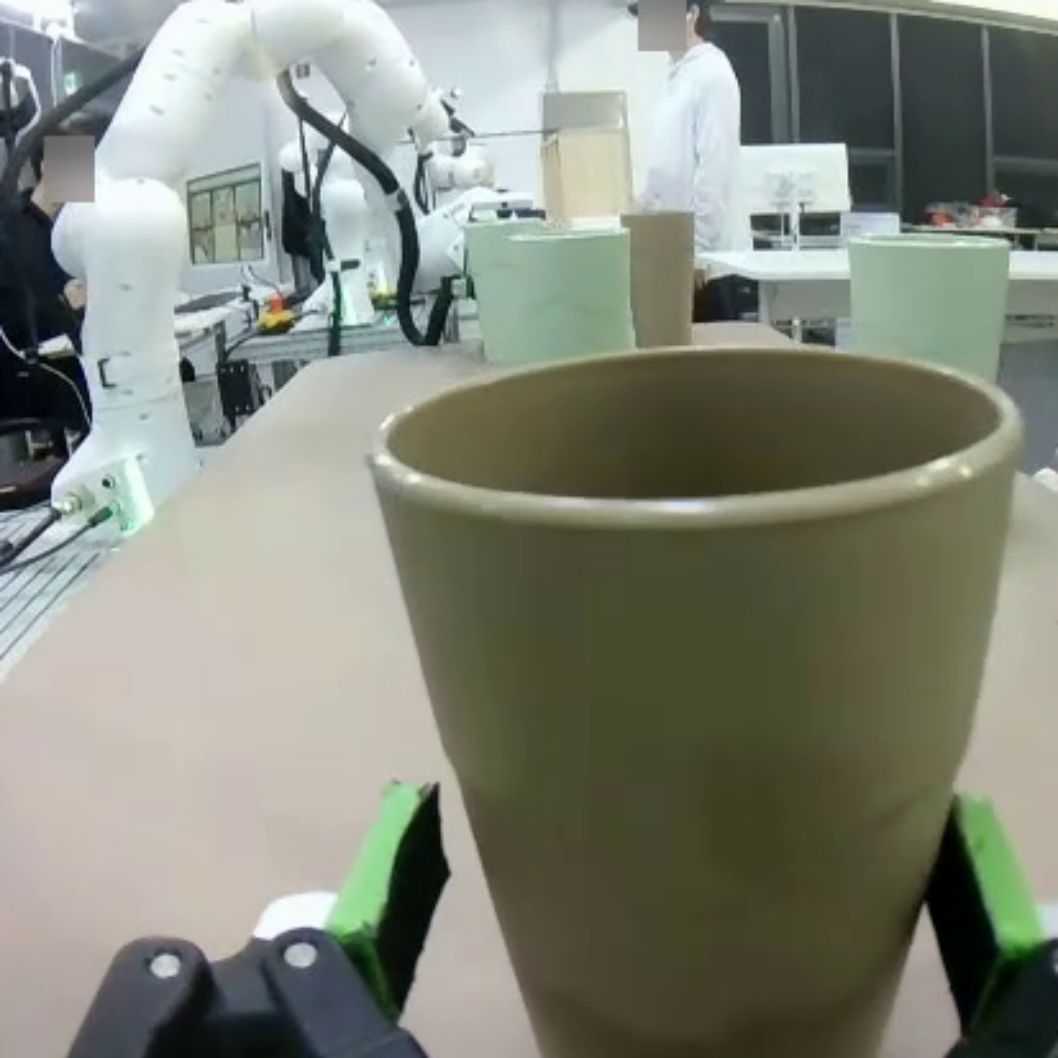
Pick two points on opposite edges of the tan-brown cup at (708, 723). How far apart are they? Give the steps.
True size ≈ 6.2 cm
Endpoints: (436, 715), (968, 732)
Apparent size = √((968 − 436)² + (732 − 715)²) = 532 px
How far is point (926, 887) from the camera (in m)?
0.118
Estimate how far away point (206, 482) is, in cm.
66.4
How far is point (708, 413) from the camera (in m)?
0.133
